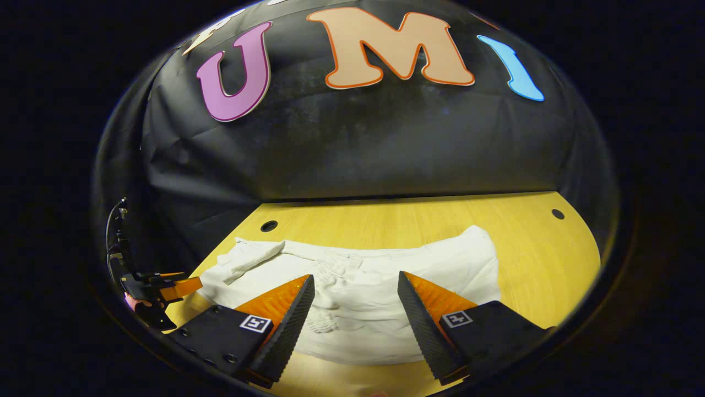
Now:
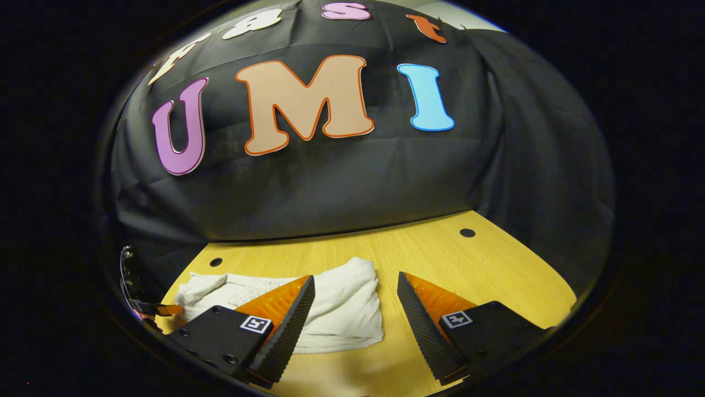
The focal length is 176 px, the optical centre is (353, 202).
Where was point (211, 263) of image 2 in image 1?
[263, 227]
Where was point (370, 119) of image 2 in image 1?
[470, 73]
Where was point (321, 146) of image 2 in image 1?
[418, 89]
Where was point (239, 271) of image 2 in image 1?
[299, 237]
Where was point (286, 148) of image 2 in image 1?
[378, 84]
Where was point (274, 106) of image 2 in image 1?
[362, 42]
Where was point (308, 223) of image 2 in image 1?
[396, 181]
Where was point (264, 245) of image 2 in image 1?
[333, 206]
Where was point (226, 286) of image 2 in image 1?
[279, 258]
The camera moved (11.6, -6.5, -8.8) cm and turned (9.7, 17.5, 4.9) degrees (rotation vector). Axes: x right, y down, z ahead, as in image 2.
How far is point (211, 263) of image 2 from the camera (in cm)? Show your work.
In image 1: (263, 227)
Lens distortion: too large to triangulate
Depth by eye ~ 45.8 cm
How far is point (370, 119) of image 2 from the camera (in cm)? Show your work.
In image 1: (470, 73)
Lens distortion: too large to triangulate
Depth by eye ~ 45.2 cm
